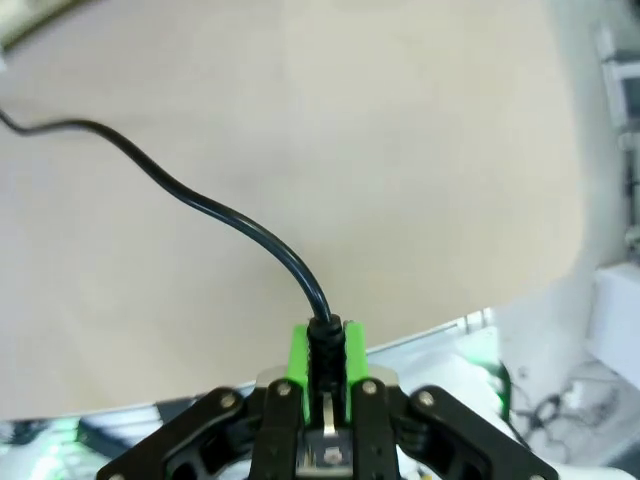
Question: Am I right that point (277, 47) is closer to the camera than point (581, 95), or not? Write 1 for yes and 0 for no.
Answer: 1

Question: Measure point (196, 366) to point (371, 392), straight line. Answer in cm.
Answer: Around 28.0 cm

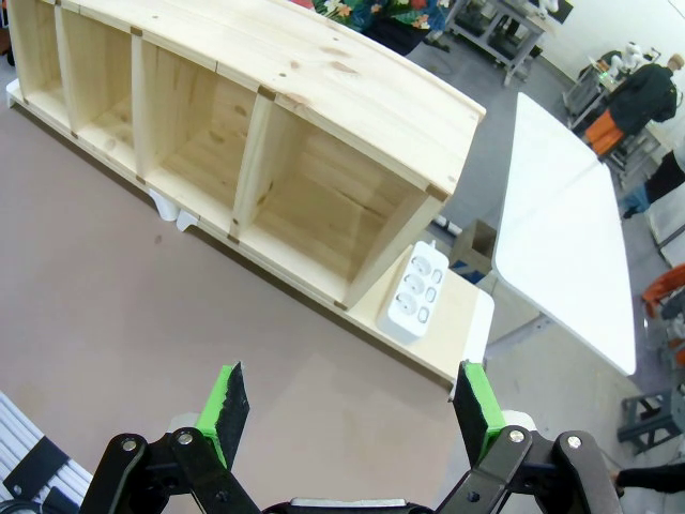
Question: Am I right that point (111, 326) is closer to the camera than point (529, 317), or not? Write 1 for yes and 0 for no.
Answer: 1

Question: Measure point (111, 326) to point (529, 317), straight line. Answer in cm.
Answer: Around 213.8 cm

